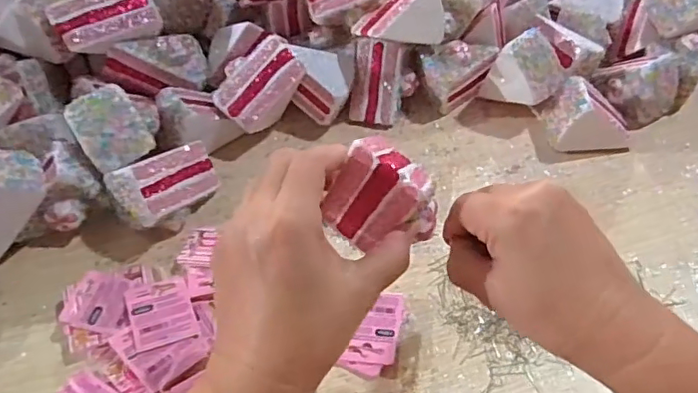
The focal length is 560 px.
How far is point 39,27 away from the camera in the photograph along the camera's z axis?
0.537 metres

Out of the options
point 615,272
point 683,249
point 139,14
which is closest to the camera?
point 615,272

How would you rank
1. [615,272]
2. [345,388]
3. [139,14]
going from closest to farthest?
[615,272], [345,388], [139,14]

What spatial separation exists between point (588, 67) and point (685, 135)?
0.126m

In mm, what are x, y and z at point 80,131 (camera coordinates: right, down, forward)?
(-224, -56, 501)

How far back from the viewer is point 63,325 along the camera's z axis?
45.9 cm

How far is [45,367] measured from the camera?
0.462 meters

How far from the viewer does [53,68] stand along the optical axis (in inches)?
22.94

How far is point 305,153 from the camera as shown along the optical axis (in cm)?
29.7

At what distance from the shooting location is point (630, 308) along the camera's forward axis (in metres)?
0.255

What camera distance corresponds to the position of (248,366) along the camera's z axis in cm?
26.7

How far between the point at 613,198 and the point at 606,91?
0.127 metres

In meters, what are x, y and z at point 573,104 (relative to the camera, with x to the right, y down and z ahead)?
(0.222, -0.090, 0.526)

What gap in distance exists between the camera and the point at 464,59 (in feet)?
1.854

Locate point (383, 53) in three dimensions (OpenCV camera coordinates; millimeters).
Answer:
(39, -150, 580)

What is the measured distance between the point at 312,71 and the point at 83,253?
0.260m

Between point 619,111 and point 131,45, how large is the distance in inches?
19.78

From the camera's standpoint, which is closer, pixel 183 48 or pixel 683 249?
pixel 683 249

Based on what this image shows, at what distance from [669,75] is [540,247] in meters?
0.410

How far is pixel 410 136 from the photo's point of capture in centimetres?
58.4

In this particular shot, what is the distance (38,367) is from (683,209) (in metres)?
0.570

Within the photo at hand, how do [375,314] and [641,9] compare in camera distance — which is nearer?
[375,314]
